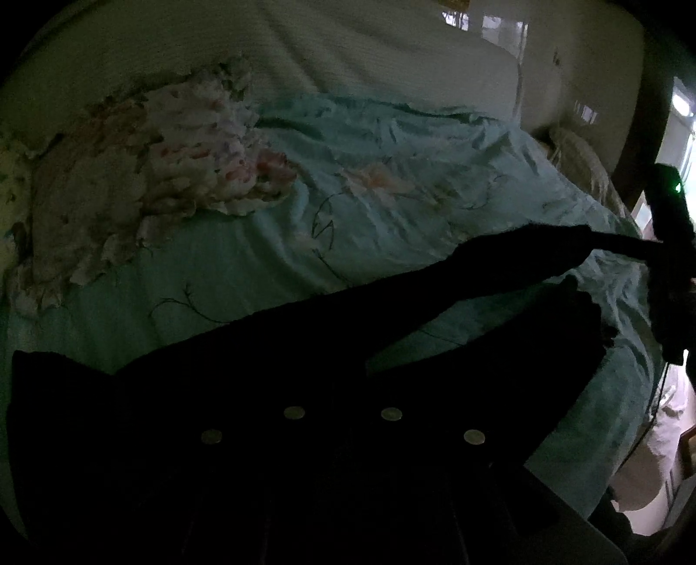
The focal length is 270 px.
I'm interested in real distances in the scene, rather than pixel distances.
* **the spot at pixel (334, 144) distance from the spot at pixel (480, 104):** 49.3 centimeters
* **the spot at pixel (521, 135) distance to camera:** 56.5 centimeters
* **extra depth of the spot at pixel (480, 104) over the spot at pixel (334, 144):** 12.6 centimeters
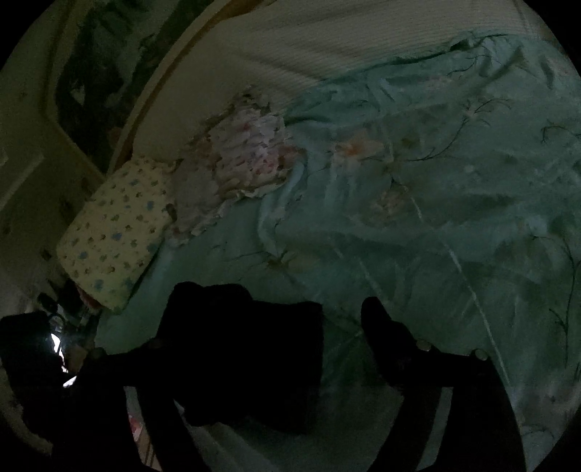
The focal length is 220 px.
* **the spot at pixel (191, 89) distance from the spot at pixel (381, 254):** 61.3 centimeters
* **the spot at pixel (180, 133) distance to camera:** 55.4 centimeters
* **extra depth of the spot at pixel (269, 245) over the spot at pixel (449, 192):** 14.6 centimeters
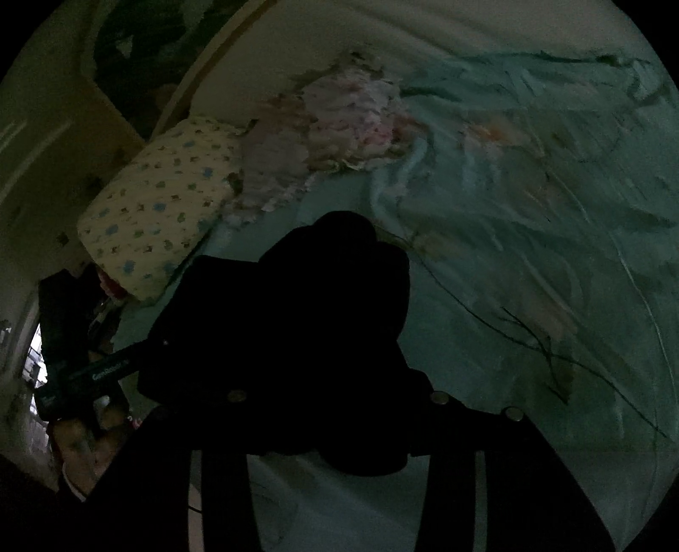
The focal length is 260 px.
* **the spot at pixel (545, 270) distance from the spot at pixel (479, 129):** 26.2 centimeters
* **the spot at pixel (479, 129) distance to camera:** 29.2 centimeters
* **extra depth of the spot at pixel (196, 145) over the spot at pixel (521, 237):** 38.6 centimeters
